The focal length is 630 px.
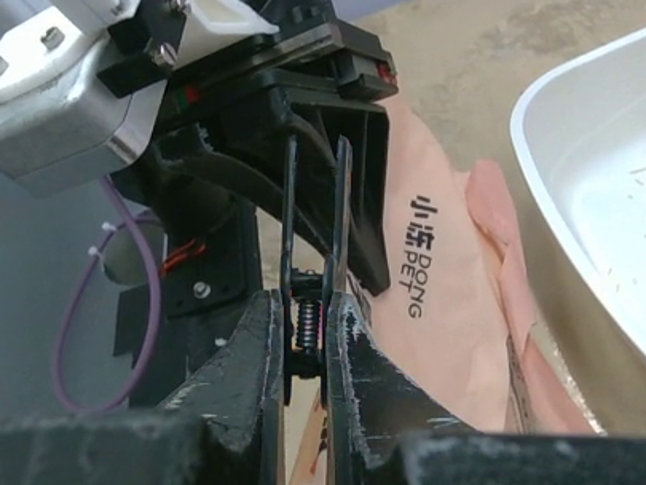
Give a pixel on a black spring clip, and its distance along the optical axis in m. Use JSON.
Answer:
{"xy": [310, 302], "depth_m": 0.138}

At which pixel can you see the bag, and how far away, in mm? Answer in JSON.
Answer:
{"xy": [445, 302], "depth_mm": 291}

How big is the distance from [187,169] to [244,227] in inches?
12.70

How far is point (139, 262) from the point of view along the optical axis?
548mm

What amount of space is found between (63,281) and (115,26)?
486mm

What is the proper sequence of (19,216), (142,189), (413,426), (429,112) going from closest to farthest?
(413,426) → (142,189) → (429,112) → (19,216)

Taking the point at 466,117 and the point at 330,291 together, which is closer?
the point at 330,291

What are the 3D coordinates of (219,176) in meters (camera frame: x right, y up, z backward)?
(-0.037, 0.023, -0.220)

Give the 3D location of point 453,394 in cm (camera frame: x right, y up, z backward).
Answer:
(5.6, -6.6, -27.2)

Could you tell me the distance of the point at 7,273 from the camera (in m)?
0.609

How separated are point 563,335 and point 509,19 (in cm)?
35.4

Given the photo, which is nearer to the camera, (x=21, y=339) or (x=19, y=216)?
(x=21, y=339)

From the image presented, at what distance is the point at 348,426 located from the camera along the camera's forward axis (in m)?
0.075

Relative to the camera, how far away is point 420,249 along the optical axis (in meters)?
0.292

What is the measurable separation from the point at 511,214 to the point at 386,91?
0.349ft

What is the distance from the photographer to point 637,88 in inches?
17.27

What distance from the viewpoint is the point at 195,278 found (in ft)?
1.685

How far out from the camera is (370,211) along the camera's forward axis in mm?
271

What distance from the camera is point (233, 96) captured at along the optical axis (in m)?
0.190
